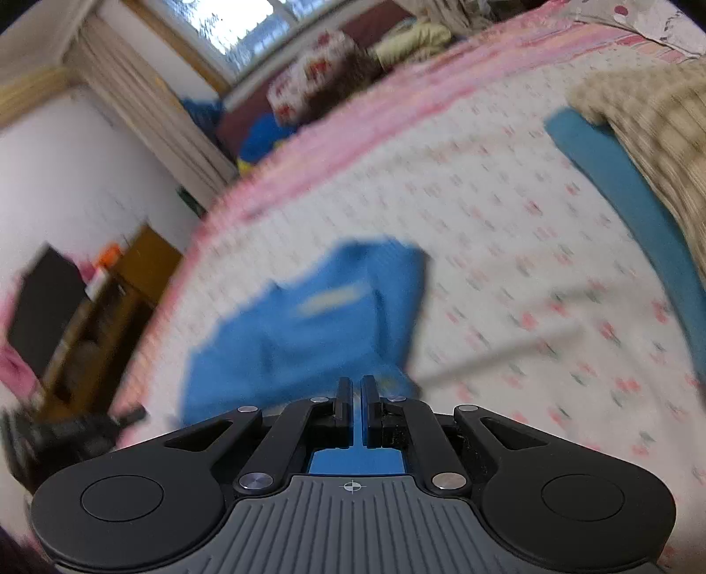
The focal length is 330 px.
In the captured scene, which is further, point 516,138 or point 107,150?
point 107,150

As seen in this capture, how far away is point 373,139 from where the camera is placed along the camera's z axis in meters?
0.638

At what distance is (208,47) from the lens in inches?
71.21

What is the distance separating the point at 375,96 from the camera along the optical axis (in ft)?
2.910

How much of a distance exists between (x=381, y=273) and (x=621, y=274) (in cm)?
21.0

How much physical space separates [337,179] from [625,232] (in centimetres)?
52.6

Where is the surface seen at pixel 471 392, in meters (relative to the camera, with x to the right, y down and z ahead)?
(0.085, 0.063, 0.221)

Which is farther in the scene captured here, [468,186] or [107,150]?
[107,150]

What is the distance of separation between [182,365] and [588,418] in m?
0.611

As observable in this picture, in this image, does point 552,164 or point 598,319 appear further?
point 552,164

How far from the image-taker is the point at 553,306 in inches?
8.19

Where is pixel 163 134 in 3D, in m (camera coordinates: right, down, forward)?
(-1.437, -1.291, 1.931)

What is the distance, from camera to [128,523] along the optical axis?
0.038m

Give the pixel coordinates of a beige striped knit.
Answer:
[662,127]

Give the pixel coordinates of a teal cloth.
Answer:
(635, 194)

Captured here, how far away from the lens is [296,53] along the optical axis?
1752mm

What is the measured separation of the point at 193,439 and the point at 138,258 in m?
1.681

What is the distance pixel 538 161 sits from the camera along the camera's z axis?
30.4 cm

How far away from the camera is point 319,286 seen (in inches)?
14.94
